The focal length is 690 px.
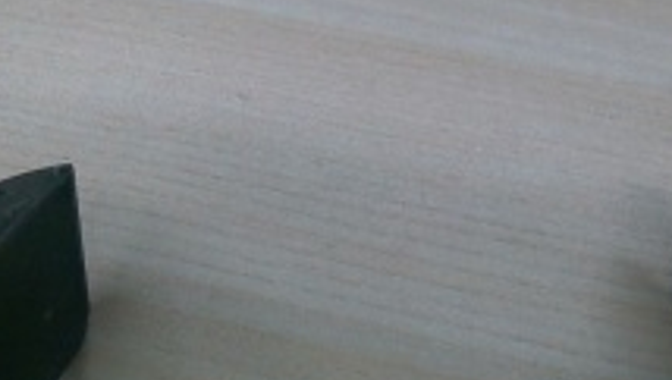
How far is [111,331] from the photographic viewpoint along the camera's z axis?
0.099 meters

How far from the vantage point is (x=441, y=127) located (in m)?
0.114

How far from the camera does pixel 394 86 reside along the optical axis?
11.8 cm

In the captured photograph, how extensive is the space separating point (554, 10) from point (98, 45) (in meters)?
0.083

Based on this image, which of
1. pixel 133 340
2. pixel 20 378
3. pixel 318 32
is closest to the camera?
pixel 20 378

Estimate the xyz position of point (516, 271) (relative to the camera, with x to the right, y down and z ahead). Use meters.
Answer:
(0.027, 0.012, 0.104)

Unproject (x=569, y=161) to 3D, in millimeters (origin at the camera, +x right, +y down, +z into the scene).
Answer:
(38, -5, 112)

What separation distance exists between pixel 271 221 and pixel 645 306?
2.24 inches

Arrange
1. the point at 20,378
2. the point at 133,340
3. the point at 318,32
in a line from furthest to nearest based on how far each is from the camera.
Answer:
the point at 318,32 > the point at 133,340 > the point at 20,378

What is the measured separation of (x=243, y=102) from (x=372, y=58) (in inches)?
0.95

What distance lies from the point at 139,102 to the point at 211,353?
0.045 m

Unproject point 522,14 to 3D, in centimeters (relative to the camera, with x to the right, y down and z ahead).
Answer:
(3.4, -3.2, 12.5)

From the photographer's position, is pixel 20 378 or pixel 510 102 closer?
pixel 20 378

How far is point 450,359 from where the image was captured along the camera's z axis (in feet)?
0.323

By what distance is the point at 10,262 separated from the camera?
6.6 cm

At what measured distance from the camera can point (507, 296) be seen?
0.336 ft

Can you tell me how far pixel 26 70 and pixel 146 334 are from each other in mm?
53

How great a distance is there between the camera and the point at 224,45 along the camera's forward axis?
0.396ft

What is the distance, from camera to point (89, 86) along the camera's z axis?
0.382 ft

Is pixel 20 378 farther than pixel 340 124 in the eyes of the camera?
No

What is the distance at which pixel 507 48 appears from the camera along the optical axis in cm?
12.1

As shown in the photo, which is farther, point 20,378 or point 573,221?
point 573,221

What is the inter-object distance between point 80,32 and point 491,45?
0.074m
